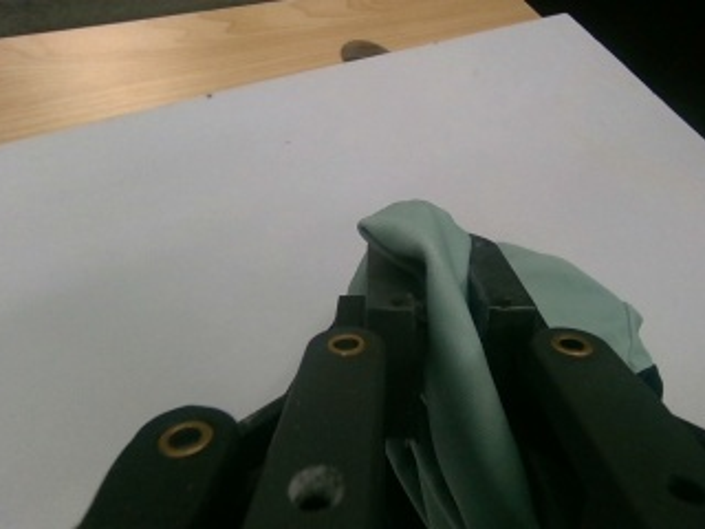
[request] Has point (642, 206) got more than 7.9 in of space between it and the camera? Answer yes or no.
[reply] yes
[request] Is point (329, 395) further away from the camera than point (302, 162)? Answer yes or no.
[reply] no
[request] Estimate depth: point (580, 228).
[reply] 12.7 in
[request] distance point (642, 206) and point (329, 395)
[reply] 14.7 in
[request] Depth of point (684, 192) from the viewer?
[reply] 14.9 in
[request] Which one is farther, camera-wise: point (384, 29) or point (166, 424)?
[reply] point (384, 29)
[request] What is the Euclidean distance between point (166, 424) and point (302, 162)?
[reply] 9.5 in
